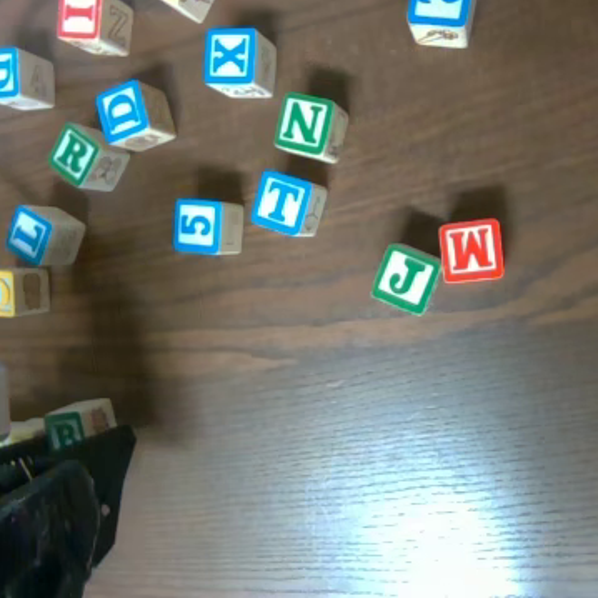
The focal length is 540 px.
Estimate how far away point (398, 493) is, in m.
0.329
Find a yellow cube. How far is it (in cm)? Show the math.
Position in the image: (12, 289)
Endpoints: (12, 270), (14, 315)
Size in the image = sqrt((14 - 12)^2 + (315 - 270)^2) = 45 px
Actual size: about 2.9 cm
Distance = focal length * actual size / size in the image = 540 * 2.9 / 45 = 34.8 cm
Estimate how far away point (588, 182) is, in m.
0.286
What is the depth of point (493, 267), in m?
0.272
